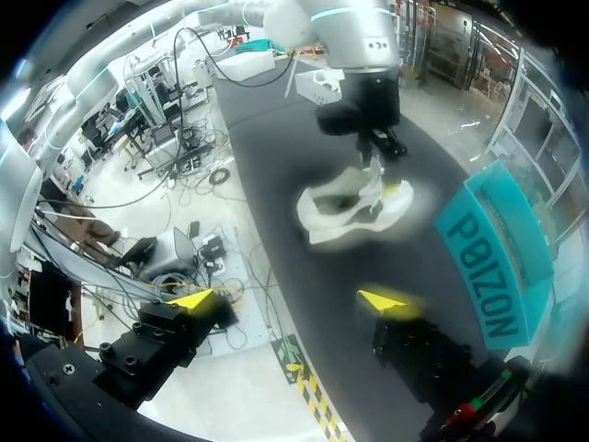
depth to the surface at (188, 261): 1041 mm
range to the surface at (205, 101): 2623 mm
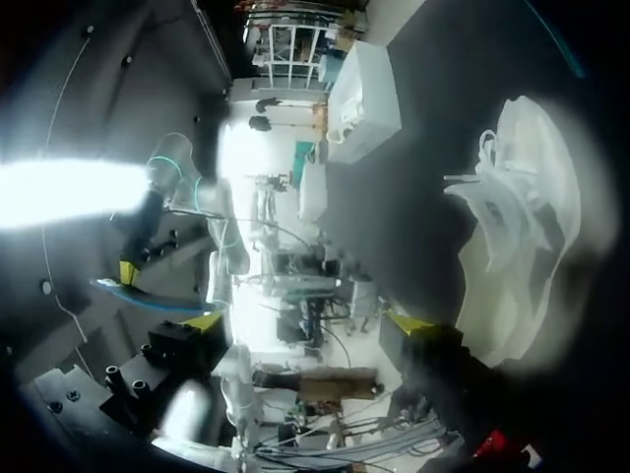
depth to the surface at (378, 257): 566 mm
range to the surface at (157, 181): 344 mm
